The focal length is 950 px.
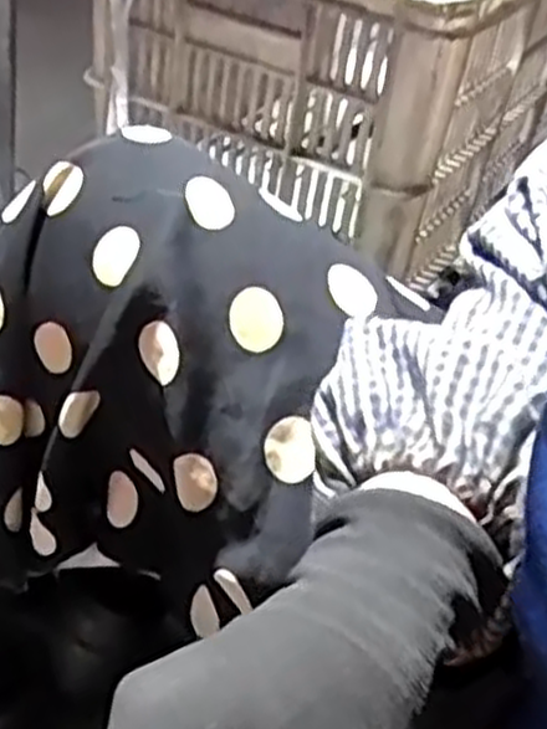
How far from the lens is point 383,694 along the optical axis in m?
0.254

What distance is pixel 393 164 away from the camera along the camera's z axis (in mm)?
663

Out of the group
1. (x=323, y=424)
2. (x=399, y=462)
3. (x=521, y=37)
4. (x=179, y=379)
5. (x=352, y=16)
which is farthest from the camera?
(x=521, y=37)

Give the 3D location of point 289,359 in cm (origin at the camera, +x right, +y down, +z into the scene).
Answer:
(0.6, -0.2, 41.0)

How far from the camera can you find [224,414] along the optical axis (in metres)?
0.412

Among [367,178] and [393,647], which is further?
[367,178]

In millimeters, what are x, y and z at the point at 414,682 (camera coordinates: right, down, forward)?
(37, 85, 263)

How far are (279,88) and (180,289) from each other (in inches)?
13.34

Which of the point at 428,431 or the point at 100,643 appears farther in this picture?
the point at 100,643

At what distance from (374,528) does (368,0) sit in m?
0.442

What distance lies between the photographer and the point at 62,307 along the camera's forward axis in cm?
42.4

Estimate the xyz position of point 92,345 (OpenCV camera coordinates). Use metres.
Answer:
(-0.079, -0.008, 0.410)

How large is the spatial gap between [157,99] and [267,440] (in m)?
0.428

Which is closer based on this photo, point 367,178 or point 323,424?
point 323,424

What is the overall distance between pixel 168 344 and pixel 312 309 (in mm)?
64

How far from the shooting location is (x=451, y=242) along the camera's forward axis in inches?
32.74

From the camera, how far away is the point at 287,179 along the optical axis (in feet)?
2.372

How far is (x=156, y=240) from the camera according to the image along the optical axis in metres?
0.405

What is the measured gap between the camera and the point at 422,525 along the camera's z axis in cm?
28.9

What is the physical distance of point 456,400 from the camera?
1.052ft

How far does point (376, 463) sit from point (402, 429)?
1.5 centimetres

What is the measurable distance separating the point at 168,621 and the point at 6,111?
647mm

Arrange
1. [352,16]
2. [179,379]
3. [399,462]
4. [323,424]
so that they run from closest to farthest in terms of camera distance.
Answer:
[399,462] → [323,424] → [179,379] → [352,16]
